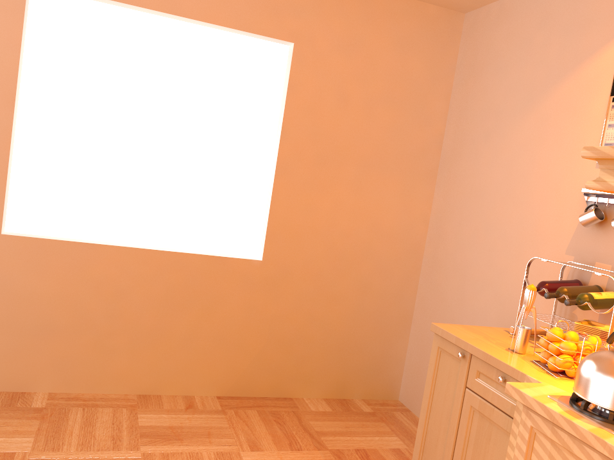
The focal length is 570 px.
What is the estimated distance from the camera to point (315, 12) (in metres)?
3.49

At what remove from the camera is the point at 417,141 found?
383cm

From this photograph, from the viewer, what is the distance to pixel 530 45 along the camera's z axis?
3.15m

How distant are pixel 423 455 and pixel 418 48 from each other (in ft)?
8.21

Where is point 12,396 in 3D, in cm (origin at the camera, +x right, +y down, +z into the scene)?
(-164, 93, 317)

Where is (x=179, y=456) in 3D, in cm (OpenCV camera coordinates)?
(-63, 112, 281)

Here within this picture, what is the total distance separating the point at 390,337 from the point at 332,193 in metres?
1.11

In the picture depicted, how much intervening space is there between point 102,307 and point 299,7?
7.06 feet

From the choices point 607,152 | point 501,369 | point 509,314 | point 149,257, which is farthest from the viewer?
point 149,257

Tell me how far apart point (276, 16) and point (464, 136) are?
140 cm

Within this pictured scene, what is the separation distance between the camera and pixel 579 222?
8.79 feet

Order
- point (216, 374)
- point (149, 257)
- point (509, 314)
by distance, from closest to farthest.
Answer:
1. point (509, 314)
2. point (149, 257)
3. point (216, 374)

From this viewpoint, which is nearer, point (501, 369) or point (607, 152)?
point (607, 152)

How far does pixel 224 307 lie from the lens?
356 centimetres

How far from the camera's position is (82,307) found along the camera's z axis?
329 cm

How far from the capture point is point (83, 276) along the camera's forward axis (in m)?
3.27

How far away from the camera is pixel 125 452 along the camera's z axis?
9.07ft

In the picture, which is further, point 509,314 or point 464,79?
point 464,79

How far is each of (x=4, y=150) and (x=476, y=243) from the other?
2714 mm

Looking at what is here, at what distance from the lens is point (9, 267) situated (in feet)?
10.3

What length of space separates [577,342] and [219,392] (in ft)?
7.51

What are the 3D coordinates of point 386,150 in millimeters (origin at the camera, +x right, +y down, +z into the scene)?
(526, -528, 3763)

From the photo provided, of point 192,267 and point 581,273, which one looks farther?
point 192,267
